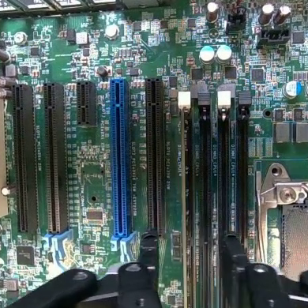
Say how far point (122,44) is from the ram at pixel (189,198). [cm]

9.8 centimeters.

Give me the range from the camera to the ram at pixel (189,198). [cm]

17.8 centimeters.

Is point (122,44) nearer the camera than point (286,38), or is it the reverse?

Point (286,38).

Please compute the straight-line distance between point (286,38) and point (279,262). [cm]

12.2 centimeters.

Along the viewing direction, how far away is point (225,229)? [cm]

17.5 centimeters.

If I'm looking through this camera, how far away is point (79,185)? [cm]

19.3 centimeters.

